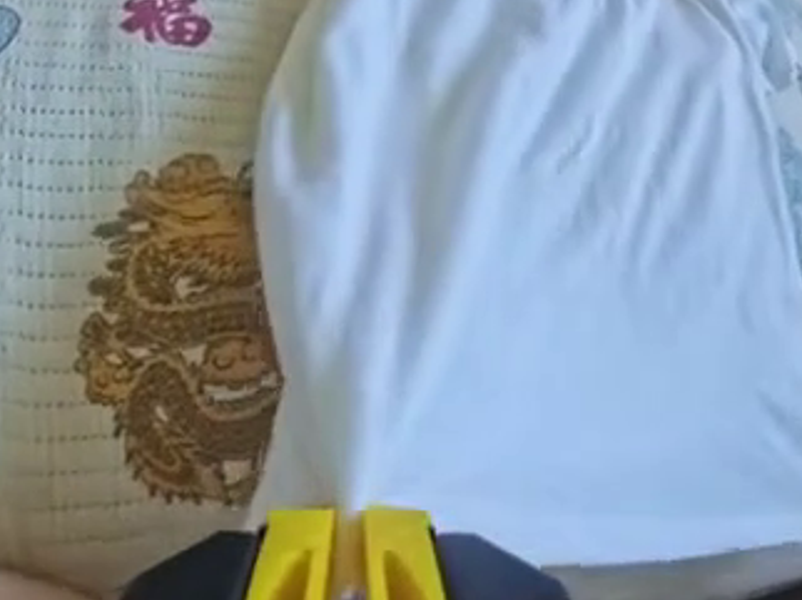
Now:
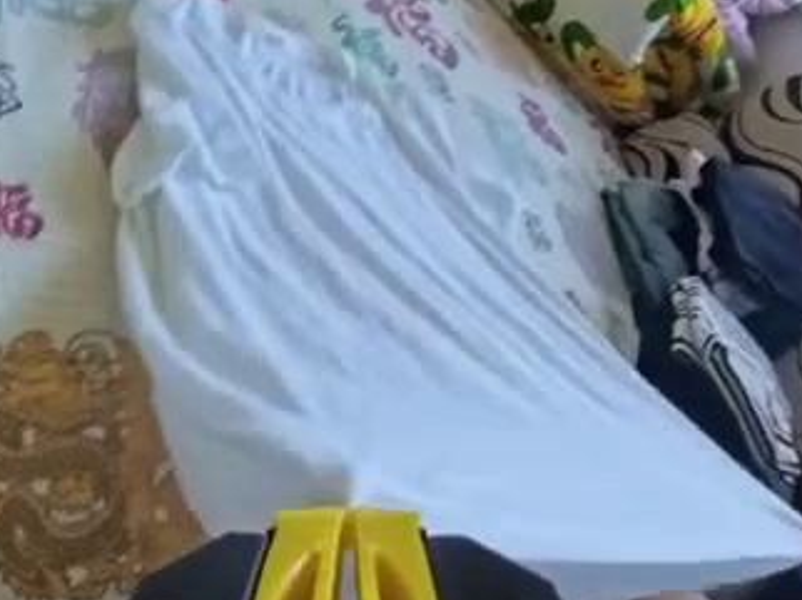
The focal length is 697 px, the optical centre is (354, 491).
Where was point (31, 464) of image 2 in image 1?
[182, 323]
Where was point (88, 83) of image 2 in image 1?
out of view
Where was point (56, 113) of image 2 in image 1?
out of view
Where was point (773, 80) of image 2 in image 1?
out of view
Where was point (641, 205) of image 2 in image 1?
out of view
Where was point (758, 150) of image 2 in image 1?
out of view
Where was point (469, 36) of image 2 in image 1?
out of view
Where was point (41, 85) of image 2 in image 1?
out of view
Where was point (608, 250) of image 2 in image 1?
out of view
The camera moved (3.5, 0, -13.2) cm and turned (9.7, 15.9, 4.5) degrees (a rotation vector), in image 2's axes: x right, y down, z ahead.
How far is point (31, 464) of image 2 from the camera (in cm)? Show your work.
Same point in image 1: (182, 323)
Lens distortion: too large to triangulate
Depth ≈ 46.5 cm
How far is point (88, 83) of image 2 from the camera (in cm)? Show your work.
Same point in image 1: out of view, so can't triangulate
Depth ≈ 58.0 cm
